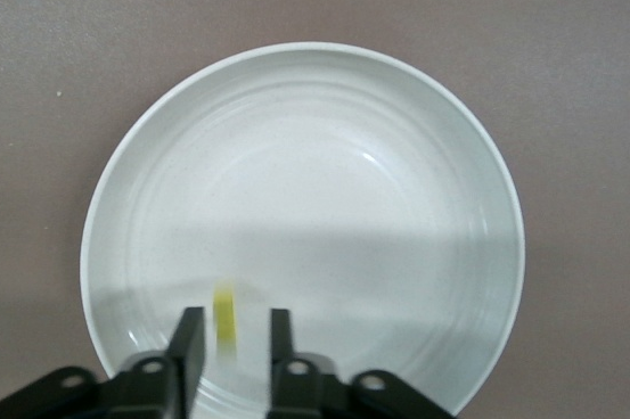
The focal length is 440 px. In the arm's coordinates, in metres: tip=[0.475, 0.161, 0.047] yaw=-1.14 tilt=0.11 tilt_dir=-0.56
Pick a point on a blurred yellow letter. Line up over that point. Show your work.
Blurred yellow letter: pixel (228, 314)
Spot straight below the gripper: (236, 293)
Error right in the picture ≈ -0.004 m
Error up in the picture ≈ -0.010 m
Picture right, in the arm's axes = (cos(yaw), sin(yaw)) = (cos(-1.14), sin(-1.14)) = (0.418, -0.909)
Picture up, in the arm's axes = (-sin(yaw), cos(yaw)) = (0.909, 0.418)
Move = error right · picture right + error up · picture up = -0.004 · (0.418, -0.909) + (-0.010) · (0.909, 0.418) = (-0.011, -0.001) m
New position = tip + move = (0.475, 0.161) + (-0.011, -0.001) = (0.464, 0.160) m
Distance to move = √((-0.011)² + (-0.001)²) = 0.011 m
Lined up before moving (within 0.02 m)? 0.011 < 0.02, so yes
